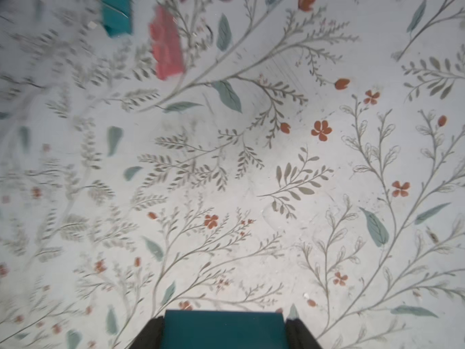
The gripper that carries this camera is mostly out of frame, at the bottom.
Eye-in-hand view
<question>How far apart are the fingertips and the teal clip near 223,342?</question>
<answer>1.0 centimeters</answer>
